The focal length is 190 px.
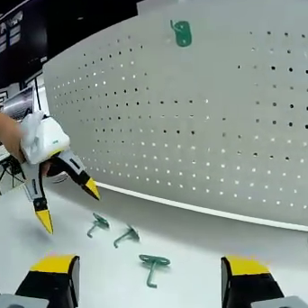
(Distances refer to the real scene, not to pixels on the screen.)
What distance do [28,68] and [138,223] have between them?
2.338ft

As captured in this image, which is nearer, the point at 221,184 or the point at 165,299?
the point at 165,299

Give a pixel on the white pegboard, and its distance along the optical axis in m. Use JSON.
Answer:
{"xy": [226, 119], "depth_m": 0.269}

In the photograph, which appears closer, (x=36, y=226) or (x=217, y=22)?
(x=217, y=22)

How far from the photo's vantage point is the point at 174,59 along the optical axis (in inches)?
10.86

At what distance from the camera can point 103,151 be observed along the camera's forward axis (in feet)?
1.44

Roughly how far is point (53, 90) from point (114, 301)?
52.8 cm

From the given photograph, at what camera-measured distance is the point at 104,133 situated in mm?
417

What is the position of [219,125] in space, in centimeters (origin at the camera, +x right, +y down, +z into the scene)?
(10.0, -4.4, 27.8)

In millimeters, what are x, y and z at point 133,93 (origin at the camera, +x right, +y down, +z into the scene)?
(-36, -113, 339)

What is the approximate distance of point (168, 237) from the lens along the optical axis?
0.965 feet

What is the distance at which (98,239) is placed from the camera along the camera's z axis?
0.30 m

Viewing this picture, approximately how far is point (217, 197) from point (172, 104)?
0.586 ft

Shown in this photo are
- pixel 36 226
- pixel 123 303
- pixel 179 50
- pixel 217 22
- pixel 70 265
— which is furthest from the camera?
pixel 36 226

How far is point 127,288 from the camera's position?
202mm

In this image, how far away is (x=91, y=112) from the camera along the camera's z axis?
41.5 cm

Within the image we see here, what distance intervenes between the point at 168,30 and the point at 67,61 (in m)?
0.28

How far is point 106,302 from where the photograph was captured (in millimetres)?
181
